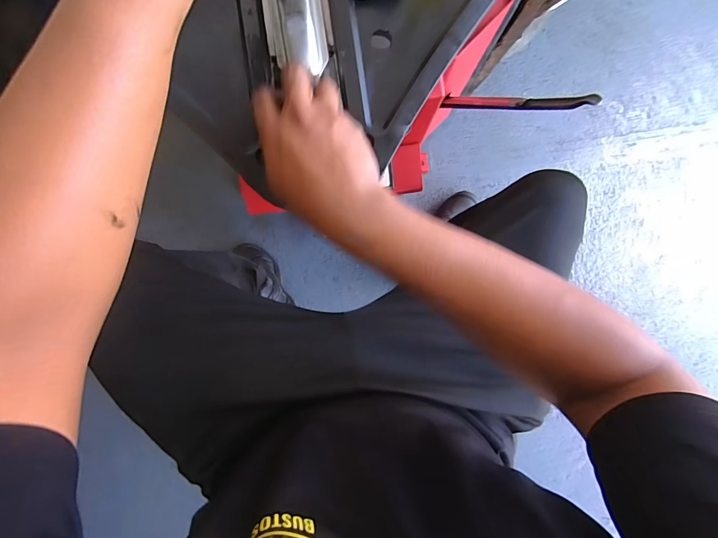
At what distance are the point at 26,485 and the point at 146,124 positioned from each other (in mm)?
195

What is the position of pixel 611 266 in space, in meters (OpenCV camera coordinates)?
(0.694, -0.007, 0.979)

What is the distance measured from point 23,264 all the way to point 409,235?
0.22 m

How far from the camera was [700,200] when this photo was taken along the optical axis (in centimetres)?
99.9

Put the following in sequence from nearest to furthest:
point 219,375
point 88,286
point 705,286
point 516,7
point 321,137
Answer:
point 88,286, point 321,137, point 219,375, point 516,7, point 705,286

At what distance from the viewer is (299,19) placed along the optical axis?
320mm

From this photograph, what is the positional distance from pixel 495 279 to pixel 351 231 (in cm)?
10.9

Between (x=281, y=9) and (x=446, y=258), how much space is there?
27.5 centimetres

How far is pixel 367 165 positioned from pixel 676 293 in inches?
44.28

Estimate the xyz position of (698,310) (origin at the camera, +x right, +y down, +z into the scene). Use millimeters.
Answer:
(934, 113, 978)

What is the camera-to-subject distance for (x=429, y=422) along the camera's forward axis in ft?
1.16

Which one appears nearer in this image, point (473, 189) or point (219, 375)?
point (219, 375)

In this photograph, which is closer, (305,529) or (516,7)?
(305,529)

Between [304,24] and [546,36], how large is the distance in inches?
39.48

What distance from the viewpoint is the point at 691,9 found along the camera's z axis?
1023 millimetres

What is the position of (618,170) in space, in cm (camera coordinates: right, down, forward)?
(73.1, -27.9, 100.0)

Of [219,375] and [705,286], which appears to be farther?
[705,286]

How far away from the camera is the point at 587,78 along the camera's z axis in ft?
3.29

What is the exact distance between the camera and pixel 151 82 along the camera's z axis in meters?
0.20

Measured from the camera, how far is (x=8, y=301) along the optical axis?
0.18 m

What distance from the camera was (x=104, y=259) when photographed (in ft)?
0.69

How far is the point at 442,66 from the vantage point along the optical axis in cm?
34.7

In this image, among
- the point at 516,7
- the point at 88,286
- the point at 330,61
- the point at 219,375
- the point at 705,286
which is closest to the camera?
the point at 88,286
